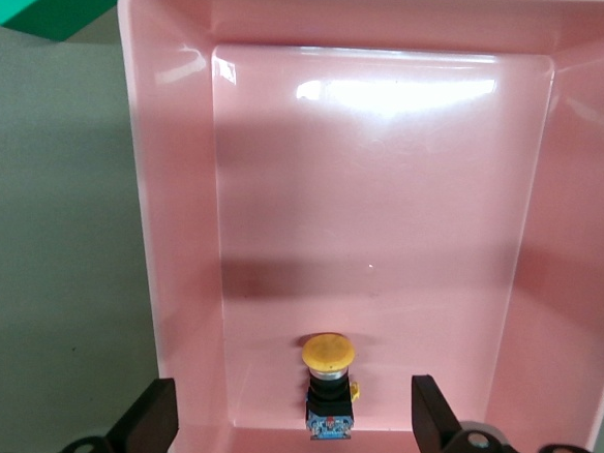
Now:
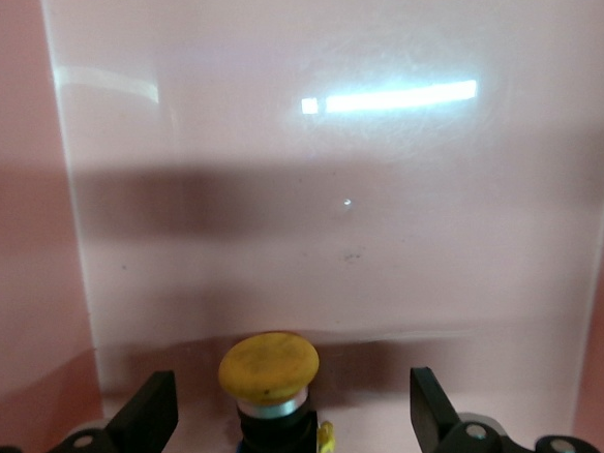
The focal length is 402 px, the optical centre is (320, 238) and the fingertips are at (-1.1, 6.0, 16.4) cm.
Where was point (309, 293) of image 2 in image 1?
[349, 313]
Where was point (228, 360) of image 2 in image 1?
[307, 349]
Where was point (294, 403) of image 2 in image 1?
[340, 373]
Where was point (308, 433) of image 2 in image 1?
[346, 388]
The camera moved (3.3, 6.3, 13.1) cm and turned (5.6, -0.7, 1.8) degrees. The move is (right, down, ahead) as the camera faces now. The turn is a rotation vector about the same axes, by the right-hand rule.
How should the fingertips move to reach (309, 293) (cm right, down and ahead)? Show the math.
Same point in image 1: (349, 313)
Lens distortion: small
Without the rotation = (349, 313) rotated by (-5.6, 0.7, -1.8) degrees = (358, 354)
Parallax in y = 354 - 293 = 61 px
Pixels from centre = 354 - 238 = 116 px
Depth = (focal length × move down - pixels from centre × move ahead) / parallax = (402 × 6.3 - 116 × 13.1) / 61 = (2532.6 - 1519.6) / 61 = 1013 / 61 = 16.6 cm
Right of the camera = (x - centre x) × depth / focal length = (309 - 320) × 16.6 / 402 = -0.5 cm
Down from the camera = (y - centre y) × depth / focal length = (293 - 238) × 16.6 / 402 = 2.3 cm
Offset = (right, down, depth) - fingertips = (-0.5, 2.3, 16.6) - (-1.1, 6.0, 16.4) = (0.6, -3.7, 0.2) cm
Between the fingers? no
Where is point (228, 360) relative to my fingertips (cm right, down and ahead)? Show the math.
Same point in image 1: (307, 349)
Lens distortion: small
Without the rotation = (307, 349) rotated by (-5.6, 0.7, -1.8) degrees = (316, 393)
Parallax in x = 316 - 228 = 88 px
Pixels from centre = 316 - 320 = -4 px
Depth = (focal length × move right - pixels from centre × move ahead) / parallax = (402 × 3.3 - (-4) × 13.1) / 88 = (1326.6 - (-52.4)) / 88 = 1379 / 88 = 15.7 cm
Right of the camera = (x - centre x) × depth / focal length = (228 - 320) × 15.7 / 402 = -3.6 cm
Down from the camera = (y - centre y) × depth / focal length = (360 - 238) × 15.7 / 402 = 4.8 cm
Offset = (right, down, depth) - fingertips = (-3.6, 4.8, 15.7) - (-1.1, 6.0, 16.4) = (-2.5, -1.2, -0.7) cm
Between the fingers? maybe
